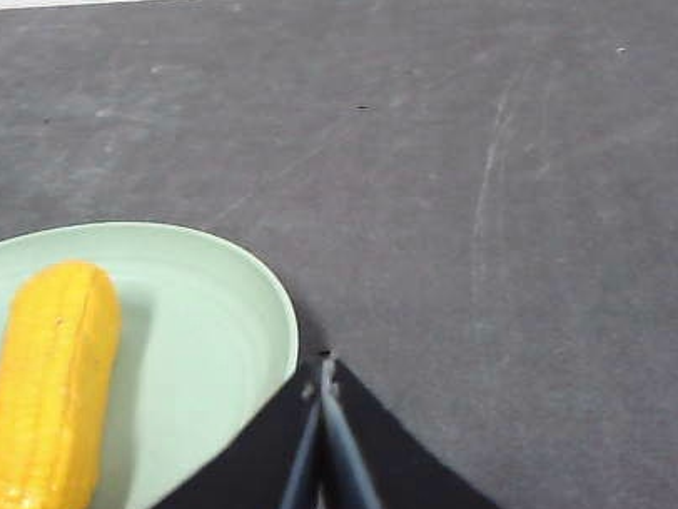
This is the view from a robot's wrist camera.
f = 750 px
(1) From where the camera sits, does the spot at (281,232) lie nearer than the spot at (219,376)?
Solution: No.
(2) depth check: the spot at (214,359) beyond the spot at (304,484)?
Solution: Yes.
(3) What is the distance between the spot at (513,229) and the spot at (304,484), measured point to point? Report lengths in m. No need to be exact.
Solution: 0.29
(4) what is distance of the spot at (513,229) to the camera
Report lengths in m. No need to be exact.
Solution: 0.38
